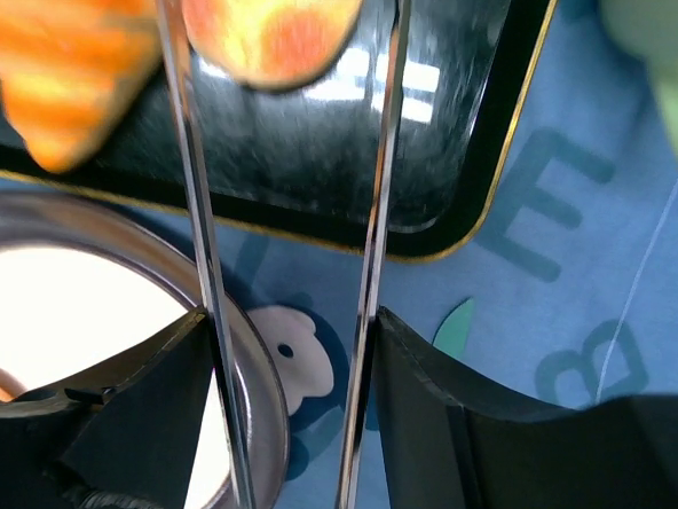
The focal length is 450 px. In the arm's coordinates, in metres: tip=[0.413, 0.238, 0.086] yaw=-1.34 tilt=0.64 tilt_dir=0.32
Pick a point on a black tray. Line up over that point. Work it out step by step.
Black tray: at (290, 156)
Where the gripper would land: (306, 269)
Offset right in the picture ≈ -0.008 m
Offset up in the picture ≈ 0.051 m
Picture right, in the arm's axes = (cos(yaw), sin(yaw)) = (cos(-1.34), sin(-1.34)) = (0.229, -0.973)
Picture up, in the arm's axes = (-sin(yaw), cos(yaw)) = (0.973, 0.229)
Move = offset right × picture right + offset up × picture up = -0.008 × (0.229, -0.973) + 0.051 × (0.973, 0.229) = (0.048, 0.019) m
Goal = tip + move = (0.413, 0.238) + (0.048, 0.019) = (0.461, 0.257) m
Distance to move = √(0.048² + 0.019²) = 0.052 m
Lined up to begin with (within 0.02 m)? 0.052 ≥ 0.02, so no
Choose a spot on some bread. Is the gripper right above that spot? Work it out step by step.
Bread: at (274, 34)
Where the gripper would land: (306, 269)
Offset right in the picture ≈ -0.008 m
Offset up in the picture ≈ 0.091 m
Picture right, in the arm's axes = (cos(yaw), sin(yaw)) = (cos(-1.34), sin(-1.34)) = (0.229, -0.973)
Picture up, in the arm's axes = (-sin(yaw), cos(yaw)) = (0.973, 0.229)
Move = offset right × picture right + offset up × picture up = -0.008 × (0.229, -0.973) + 0.091 × (0.973, 0.229) = (0.087, 0.029) m
Goal = tip + move = (0.413, 0.238) + (0.087, 0.029) = (0.500, 0.267) m
Distance to move = √(0.087² + 0.029²) = 0.092 m
Lined up (within 0.02 m)? 0.092 ≥ 0.02, so no
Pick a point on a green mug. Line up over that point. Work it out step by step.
Green mug: at (638, 12)
Where the gripper would land: (306, 269)
Offset right in the picture ≈ 0.118 m
Offset up in the picture ≈ 0.102 m
Picture right, in the arm's axes = (cos(yaw), sin(yaw)) = (cos(-1.34), sin(-1.34)) = (0.229, -0.973)
Picture up, in the arm's axes = (-sin(yaw), cos(yaw)) = (0.973, 0.229)
Move = offset right × picture right + offset up × picture up = 0.118 × (0.229, -0.973) + 0.102 × (0.973, 0.229) = (0.126, -0.091) m
Goal = tip + move = (0.413, 0.238) + (0.126, -0.091) = (0.539, 0.147) m
Distance to move = √(0.126² + (-0.091)²) = 0.155 m
Lined up to begin with (within 0.02 m)? 0.155 ≥ 0.02, so no
